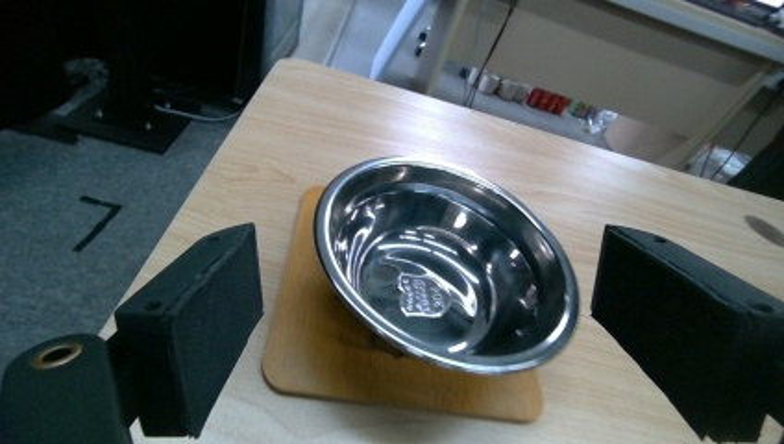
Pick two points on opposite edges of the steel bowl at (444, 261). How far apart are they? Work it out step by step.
Physical span ≈ 12.9 cm
Edge pixels: (318, 202), (572, 329)
Apparent span = √((572 − 318)² + (329 − 202)²) = 284 px
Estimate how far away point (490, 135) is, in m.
0.413
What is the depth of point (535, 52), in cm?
149.3
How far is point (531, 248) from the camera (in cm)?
22.5
